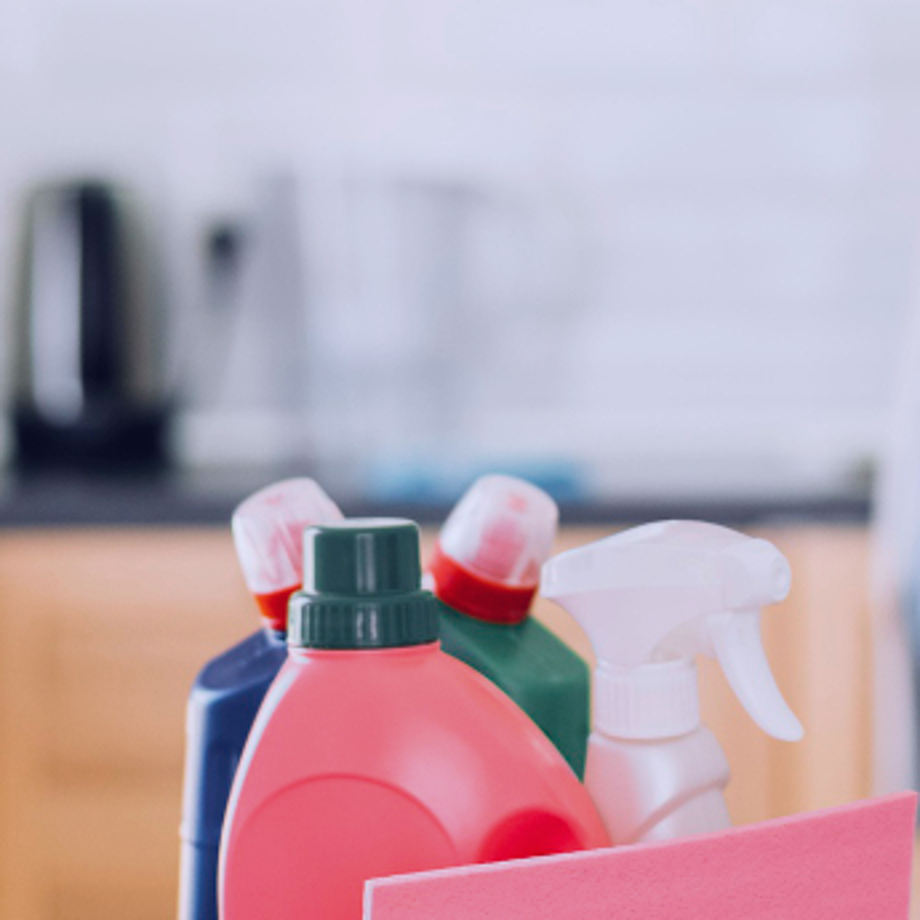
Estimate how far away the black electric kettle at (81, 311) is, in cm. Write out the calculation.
Edges: (90, 179), (90, 477)
Real size ≈ 26.6 cm
Size in pixels = 477 - 179 = 298 px
Focal length ≈ 2500 px
Distance from the camera = focal length × real size / size in pixels = 2500 × 26.6 / 298 = 223.2 cm
